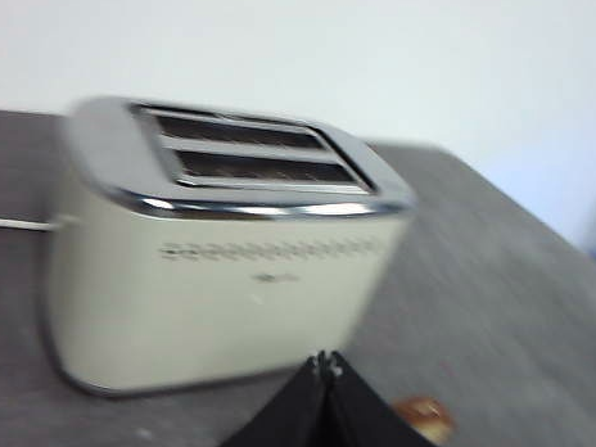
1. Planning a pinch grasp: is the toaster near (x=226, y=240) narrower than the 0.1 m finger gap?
No.
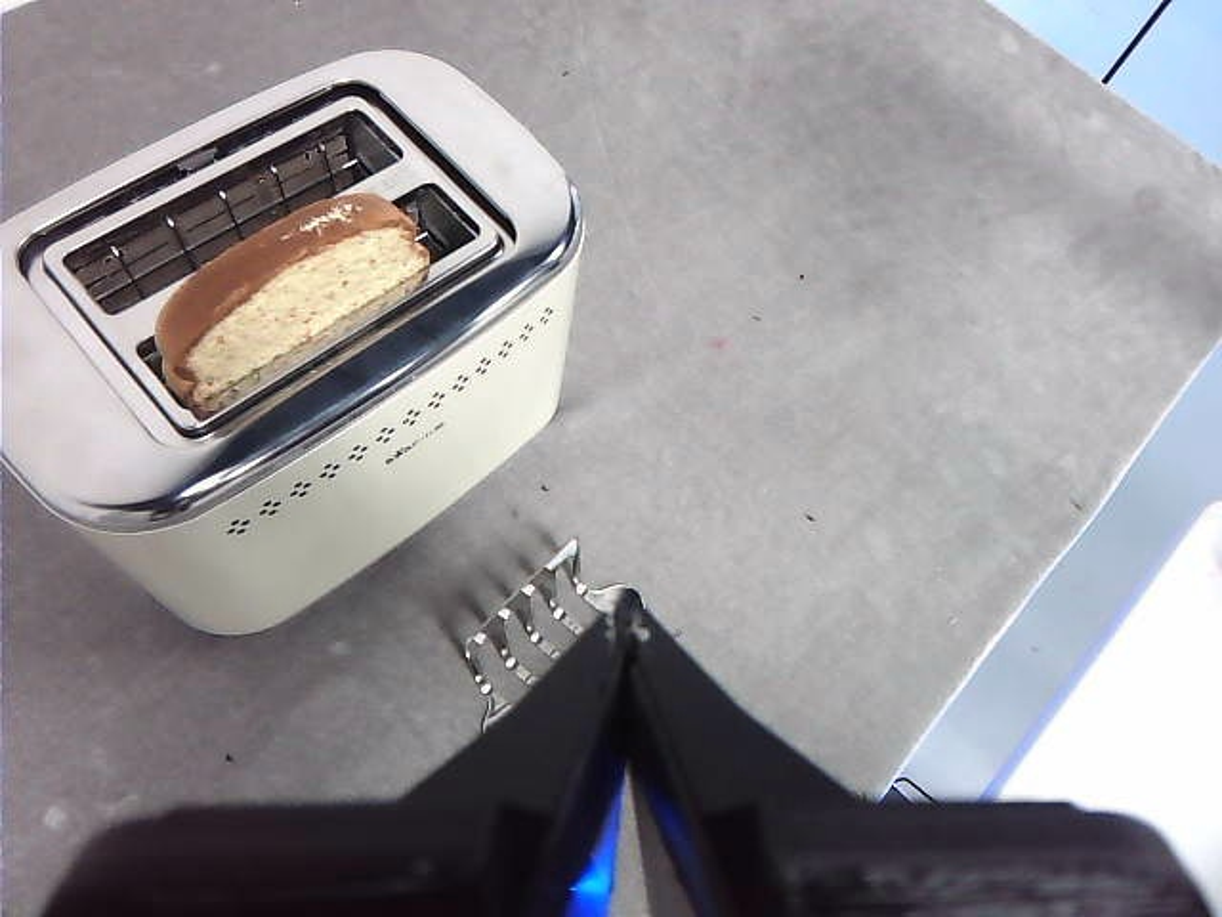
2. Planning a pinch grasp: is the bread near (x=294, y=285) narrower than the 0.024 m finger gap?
No.
